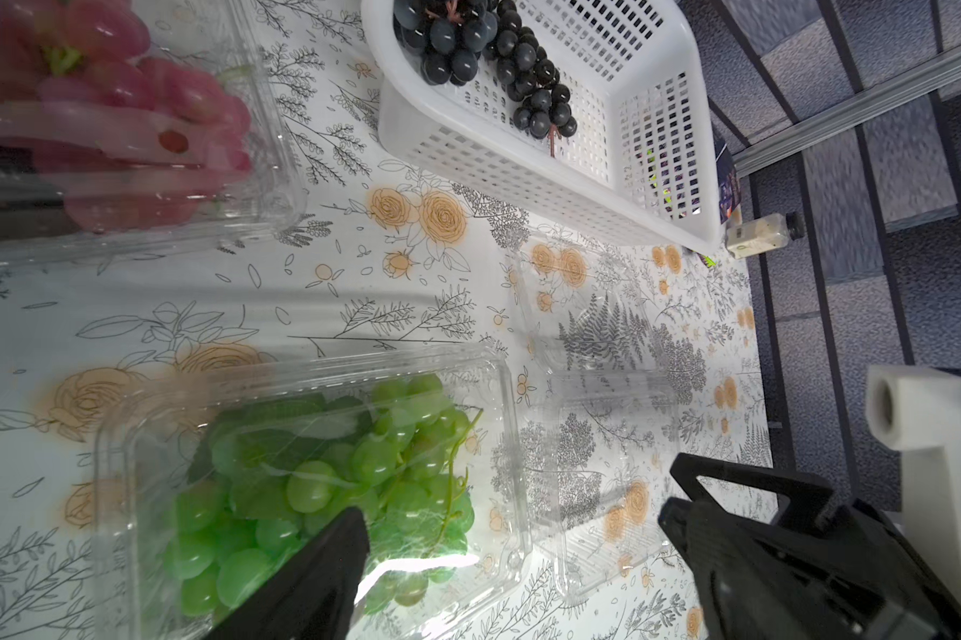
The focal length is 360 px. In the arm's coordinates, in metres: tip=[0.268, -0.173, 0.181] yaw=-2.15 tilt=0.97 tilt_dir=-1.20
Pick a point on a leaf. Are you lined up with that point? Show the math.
Leaf: at (120, 324)
Spot straight below the gripper: (388, 479)
Offset right in the image ≈ -0.104 m
Offset up in the image ≈ 0.064 m
Image right, in the arm's axes = (cos(yaw), sin(yaw)) = (cos(-2.15), sin(-2.15)) = (-0.547, -0.837)
Image up, in the arm's axes = (-sin(yaw), cos(yaw)) = (0.837, -0.547)
Move = offset right * image right + offset up * image up = -0.104 * (-0.547, -0.837) + 0.064 * (0.837, -0.547) = (0.110, 0.052) m
Goal = tip + move = (0.268, -0.173) + (0.110, 0.052) = (0.378, -0.121) m
Length of the move = sqrt(0.110^2 + 0.052^2) = 0.122 m
Lined up (within 0.02 m)? 0.122 >= 0.02, so no
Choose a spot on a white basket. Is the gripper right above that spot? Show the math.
White basket: at (644, 151)
Spot straight below the gripper: (388, 479)
Offset right in the image ≈ 0.273 m
Offset up in the image ≈ 0.305 m
Image right, in the arm's axes = (cos(yaw), sin(yaw)) = (cos(-2.15), sin(-2.15)) = (-0.547, -0.837)
Image up, in the arm's axes = (-sin(yaw), cos(yaw)) = (0.837, -0.547)
Move = offset right * image right + offset up * image up = 0.273 * (-0.547, -0.837) + 0.305 * (0.837, -0.547) = (0.106, -0.395) m
Goal = tip + move = (0.268, -0.173) + (0.106, -0.395) = (0.374, -0.568) m
Length of the move = sqrt(0.106^2 + (-0.395)^2) = 0.409 m
Lined up (within 0.02 m)? 0.409 >= 0.02, so no
